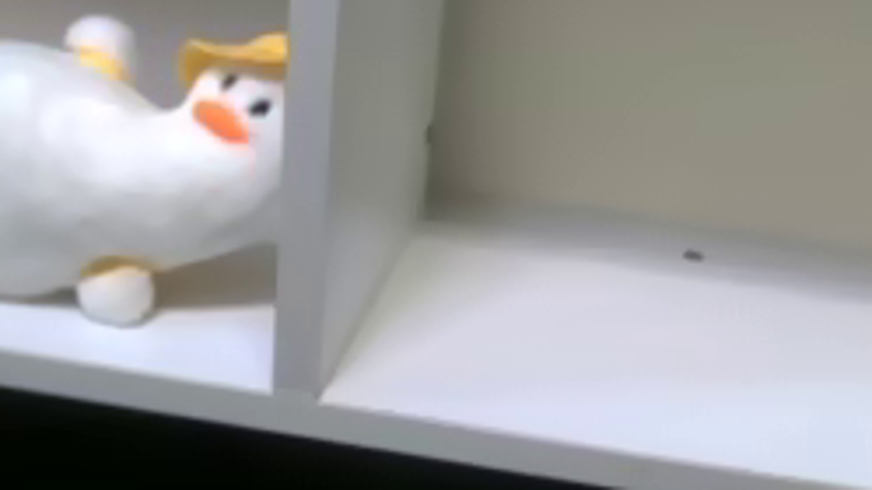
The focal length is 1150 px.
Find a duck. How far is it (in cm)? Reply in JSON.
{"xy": [78, 187], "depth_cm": 32.9}
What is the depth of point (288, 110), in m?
0.282
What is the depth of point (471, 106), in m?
0.451
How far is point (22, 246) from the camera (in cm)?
34.1
